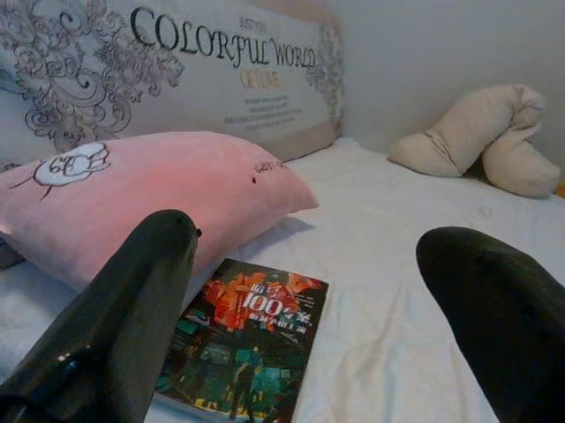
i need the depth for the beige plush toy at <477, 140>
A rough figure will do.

42 inches

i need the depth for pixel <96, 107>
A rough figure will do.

21 inches

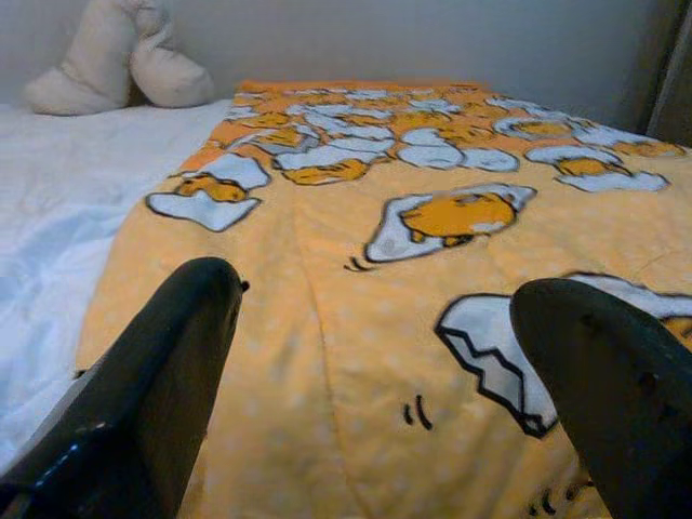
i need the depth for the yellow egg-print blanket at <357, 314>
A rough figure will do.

13 inches

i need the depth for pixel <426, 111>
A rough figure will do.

41 inches

